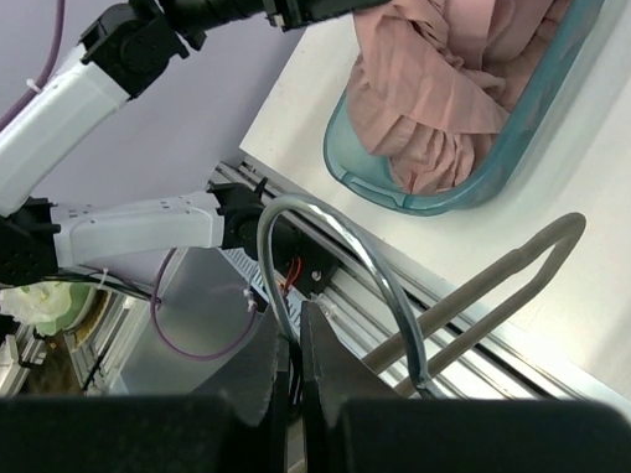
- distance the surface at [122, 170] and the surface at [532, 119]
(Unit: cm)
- Approx. 66.9 cm
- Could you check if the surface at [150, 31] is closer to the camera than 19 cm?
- No
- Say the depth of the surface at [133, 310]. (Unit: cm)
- Approx. 100.4 cm
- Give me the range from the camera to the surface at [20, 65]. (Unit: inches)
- Approx. 27.6 in
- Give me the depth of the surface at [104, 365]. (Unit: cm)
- Approx. 101.3 cm
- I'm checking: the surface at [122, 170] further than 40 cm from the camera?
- Yes
